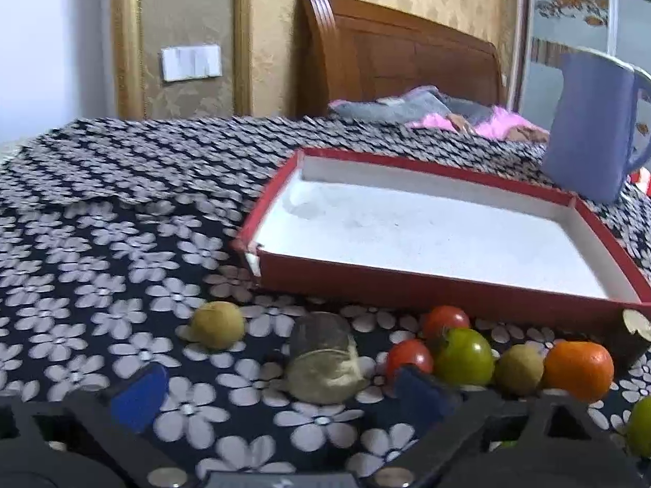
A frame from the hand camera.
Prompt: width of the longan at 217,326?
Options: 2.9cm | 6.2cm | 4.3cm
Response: 2.9cm

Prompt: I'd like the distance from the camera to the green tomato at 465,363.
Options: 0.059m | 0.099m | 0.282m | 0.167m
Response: 0.167m

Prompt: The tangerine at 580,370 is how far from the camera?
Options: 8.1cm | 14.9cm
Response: 14.9cm

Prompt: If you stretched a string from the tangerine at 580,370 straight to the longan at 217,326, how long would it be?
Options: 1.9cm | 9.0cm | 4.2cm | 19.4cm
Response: 19.4cm

